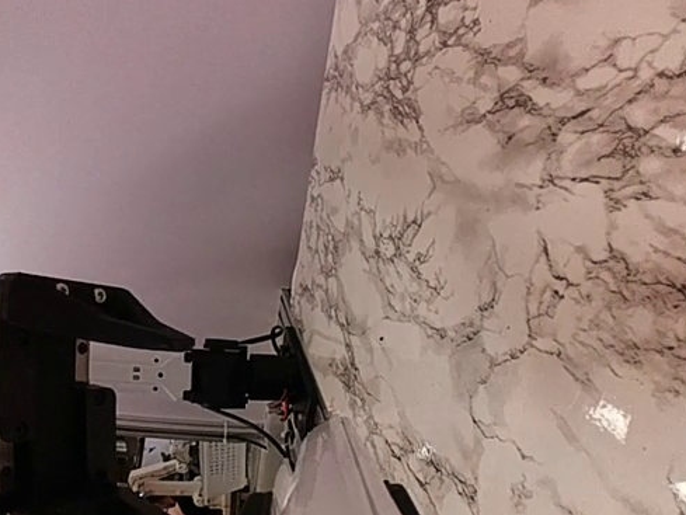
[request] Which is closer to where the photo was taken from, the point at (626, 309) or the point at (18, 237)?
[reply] point at (626, 309)
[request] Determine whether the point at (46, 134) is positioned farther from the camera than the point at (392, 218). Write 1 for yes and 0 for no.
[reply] 1
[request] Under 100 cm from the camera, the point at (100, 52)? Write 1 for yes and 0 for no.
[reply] 1
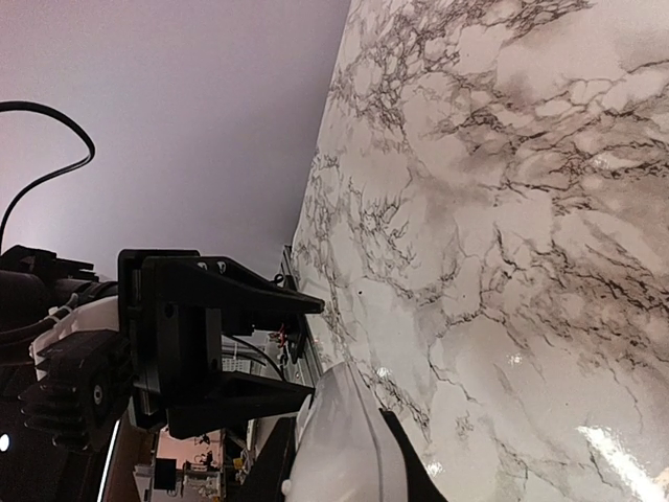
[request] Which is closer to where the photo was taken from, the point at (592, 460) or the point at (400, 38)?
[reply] point at (592, 460)
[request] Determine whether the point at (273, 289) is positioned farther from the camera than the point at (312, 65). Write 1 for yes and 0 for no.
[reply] 0
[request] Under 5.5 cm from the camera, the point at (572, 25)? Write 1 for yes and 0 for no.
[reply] 0
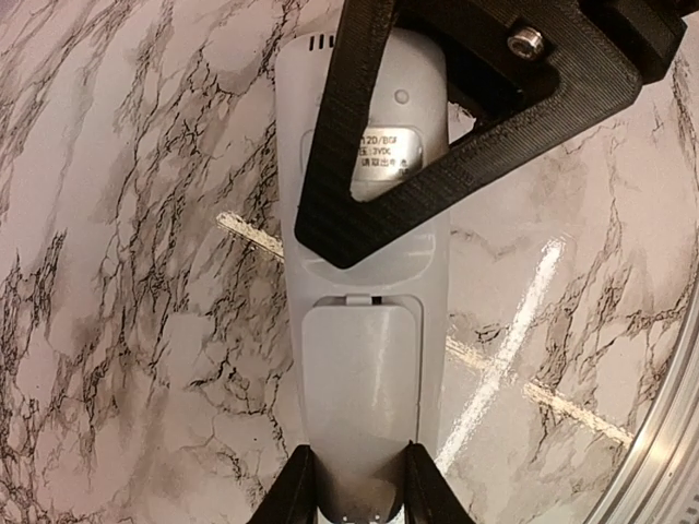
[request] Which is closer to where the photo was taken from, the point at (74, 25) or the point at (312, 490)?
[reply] point at (312, 490)
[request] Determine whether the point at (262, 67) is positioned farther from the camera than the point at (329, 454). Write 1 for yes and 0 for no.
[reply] 1
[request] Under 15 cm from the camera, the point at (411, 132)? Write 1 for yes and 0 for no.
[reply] 1
